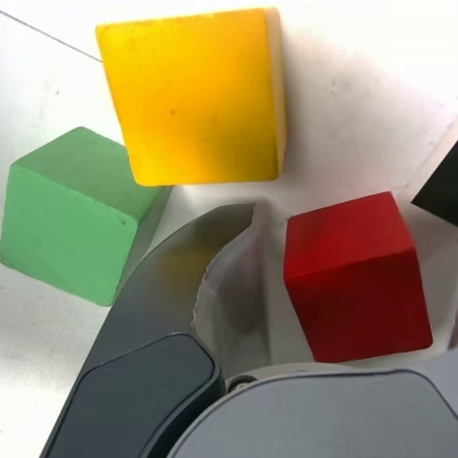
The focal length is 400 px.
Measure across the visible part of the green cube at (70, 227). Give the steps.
Physical span ≈ 5.4 cm
Endpoints: (47, 282), (108, 140)
Span in pixels = sqrt((108 - 47)^2 + (282 - 140)^2) = 155 px
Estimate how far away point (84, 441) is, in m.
0.06
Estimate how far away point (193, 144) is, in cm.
10.1
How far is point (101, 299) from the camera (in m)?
0.13
